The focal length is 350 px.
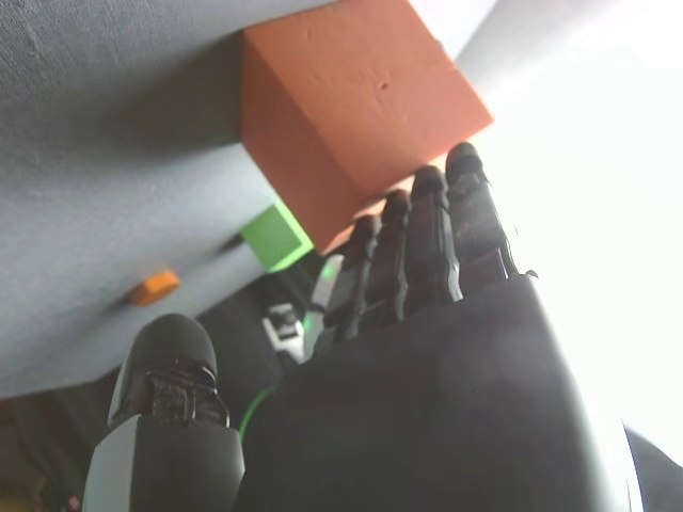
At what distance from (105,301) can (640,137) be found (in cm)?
67.6

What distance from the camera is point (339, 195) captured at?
0.18 m

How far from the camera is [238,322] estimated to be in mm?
834

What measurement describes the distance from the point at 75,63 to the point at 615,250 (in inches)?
27.02

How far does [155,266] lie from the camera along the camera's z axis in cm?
35.8

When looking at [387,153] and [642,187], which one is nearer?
[387,153]

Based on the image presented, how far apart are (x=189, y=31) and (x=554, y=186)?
1.888 feet

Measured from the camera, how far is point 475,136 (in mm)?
195

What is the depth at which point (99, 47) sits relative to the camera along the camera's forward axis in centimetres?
12.8

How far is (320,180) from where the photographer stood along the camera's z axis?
18.9 centimetres

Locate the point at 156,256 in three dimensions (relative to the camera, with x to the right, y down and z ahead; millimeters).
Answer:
(-201, -15, 338)

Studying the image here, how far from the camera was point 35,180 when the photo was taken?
163 mm

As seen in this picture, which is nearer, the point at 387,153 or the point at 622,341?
the point at 387,153

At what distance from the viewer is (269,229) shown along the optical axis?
0.41 metres

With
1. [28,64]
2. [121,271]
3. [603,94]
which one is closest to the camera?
[28,64]

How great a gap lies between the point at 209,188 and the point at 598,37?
0.46 meters

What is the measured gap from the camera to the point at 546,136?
0.53 m

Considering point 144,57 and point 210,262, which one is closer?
point 144,57

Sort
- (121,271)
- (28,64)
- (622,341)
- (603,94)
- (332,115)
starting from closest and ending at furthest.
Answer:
(28,64)
(332,115)
(121,271)
(603,94)
(622,341)

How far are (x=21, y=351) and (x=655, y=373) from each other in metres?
0.93

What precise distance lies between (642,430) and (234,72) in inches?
37.58

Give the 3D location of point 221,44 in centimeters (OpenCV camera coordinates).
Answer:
(-6.8, -10.8, 16.5)

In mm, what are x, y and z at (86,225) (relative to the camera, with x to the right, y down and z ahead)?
(-178, -30, 222)
